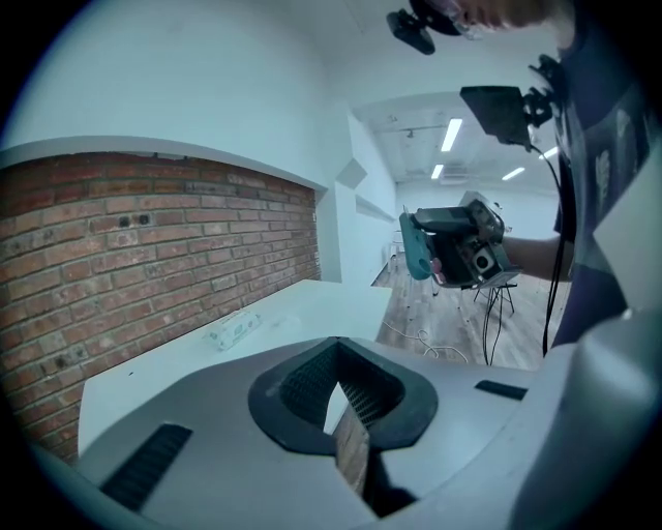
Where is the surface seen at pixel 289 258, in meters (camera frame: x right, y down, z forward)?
(-0.283, -0.028, 0.971)

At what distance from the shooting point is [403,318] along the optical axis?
178.8 centimetres

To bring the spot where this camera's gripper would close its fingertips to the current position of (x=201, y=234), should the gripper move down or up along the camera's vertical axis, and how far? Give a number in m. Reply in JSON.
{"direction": "up", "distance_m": 0.165}

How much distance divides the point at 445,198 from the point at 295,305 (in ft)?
18.766

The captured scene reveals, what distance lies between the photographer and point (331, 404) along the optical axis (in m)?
0.237

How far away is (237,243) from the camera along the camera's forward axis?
656mm

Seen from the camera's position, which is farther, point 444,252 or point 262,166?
point 262,166

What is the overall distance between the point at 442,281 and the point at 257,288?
79.2cm

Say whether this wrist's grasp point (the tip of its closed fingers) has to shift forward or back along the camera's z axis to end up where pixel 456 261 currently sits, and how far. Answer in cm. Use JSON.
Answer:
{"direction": "forward", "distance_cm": 8.9}

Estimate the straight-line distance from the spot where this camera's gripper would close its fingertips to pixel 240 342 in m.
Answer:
0.476

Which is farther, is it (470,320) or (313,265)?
(470,320)

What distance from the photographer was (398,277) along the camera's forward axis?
10.927 ft

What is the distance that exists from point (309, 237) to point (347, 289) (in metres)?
0.523

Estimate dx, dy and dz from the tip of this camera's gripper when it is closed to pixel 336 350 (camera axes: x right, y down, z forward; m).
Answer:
(-0.006, 0.008, -0.010)

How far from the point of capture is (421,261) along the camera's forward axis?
14.7 cm

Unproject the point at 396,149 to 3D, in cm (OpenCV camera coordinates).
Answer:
(155.3, -279.0, 320.5)

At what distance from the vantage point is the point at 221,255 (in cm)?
59.0

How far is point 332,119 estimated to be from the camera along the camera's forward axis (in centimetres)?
95.3

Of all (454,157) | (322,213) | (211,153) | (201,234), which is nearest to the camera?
(211,153)

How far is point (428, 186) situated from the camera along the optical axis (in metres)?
4.414

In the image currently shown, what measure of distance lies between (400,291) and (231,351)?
2.711 m

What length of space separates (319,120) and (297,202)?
2.239 feet

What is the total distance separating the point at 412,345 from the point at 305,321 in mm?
1292

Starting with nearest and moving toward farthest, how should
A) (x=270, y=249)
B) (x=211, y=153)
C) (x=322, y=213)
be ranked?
1. (x=211, y=153)
2. (x=270, y=249)
3. (x=322, y=213)

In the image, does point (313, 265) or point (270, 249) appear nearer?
point (270, 249)

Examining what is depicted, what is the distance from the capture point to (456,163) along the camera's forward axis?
347.2 cm

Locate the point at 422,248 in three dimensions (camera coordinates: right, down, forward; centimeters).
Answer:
(9.7, -1.5, 15.6)
